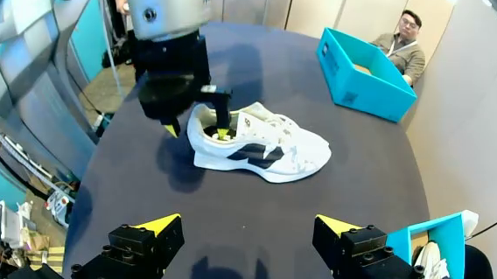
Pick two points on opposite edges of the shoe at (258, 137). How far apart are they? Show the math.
Actual size ≈ 12.1 cm
Edge pixels: (252, 171), (265, 108)
Size in pixels = √((265 − 252)² + (171 − 108)²) = 64 px
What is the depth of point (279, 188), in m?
0.36
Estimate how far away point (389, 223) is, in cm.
32.7
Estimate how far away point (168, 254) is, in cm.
8.9
